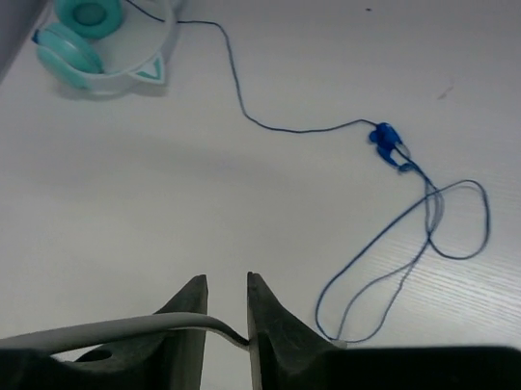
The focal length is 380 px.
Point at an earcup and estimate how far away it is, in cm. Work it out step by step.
Pixel: (91, 18)
Edge pixels: (59, 19), (122, 19)
Size in pixels = 122 − 59 = 63 px
Physical size ≈ 8.5 cm
Distance = focal length × physical size / size in pixels = 380 × 8.5 / 63 = 51.3 cm
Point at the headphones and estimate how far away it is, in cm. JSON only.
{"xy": [66, 53], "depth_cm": 48.4}
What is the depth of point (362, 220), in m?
0.364
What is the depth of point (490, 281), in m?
0.314
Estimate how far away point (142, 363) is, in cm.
6.6
